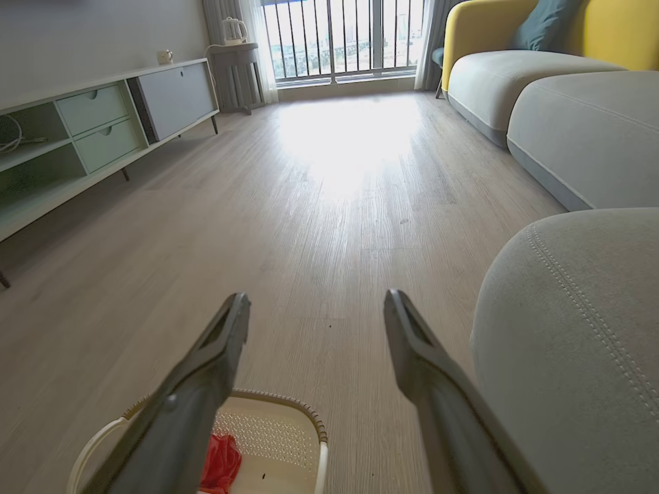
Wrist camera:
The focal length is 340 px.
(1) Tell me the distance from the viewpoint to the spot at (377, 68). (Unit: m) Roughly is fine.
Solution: 3.50 meters
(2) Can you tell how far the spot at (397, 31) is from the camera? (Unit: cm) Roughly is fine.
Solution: 336 centimeters
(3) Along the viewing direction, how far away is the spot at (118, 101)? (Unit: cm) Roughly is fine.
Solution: 150 centimeters
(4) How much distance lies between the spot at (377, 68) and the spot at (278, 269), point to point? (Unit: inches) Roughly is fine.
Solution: 126 inches
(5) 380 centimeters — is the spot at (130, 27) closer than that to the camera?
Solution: yes
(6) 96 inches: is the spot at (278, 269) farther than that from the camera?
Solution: no
